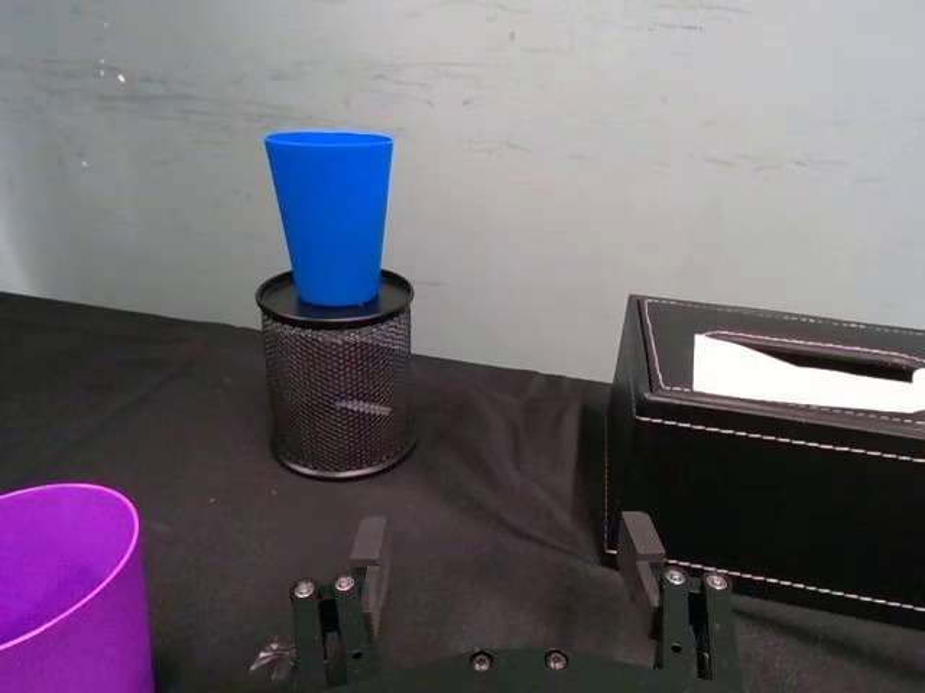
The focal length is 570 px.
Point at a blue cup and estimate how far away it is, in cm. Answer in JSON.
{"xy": [328, 173], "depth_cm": 25.8}
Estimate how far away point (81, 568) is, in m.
0.188
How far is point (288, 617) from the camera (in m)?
0.236
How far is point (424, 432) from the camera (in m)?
0.361
